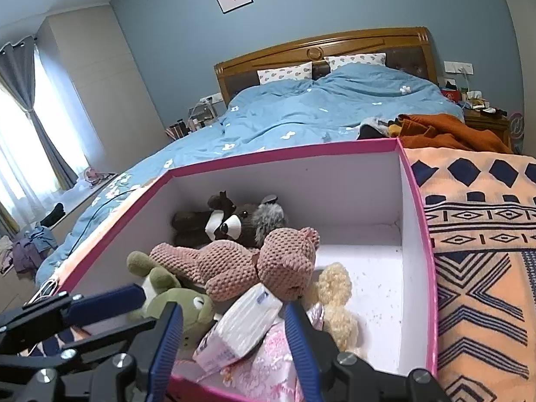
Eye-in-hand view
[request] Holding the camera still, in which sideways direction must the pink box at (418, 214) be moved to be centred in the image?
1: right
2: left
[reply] 2
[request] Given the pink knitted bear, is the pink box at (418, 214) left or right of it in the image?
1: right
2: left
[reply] 1
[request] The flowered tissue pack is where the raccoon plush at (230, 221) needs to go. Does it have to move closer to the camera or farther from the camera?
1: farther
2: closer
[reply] 2
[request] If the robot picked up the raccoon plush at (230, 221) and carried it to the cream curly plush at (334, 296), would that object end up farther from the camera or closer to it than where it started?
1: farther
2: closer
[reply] 2
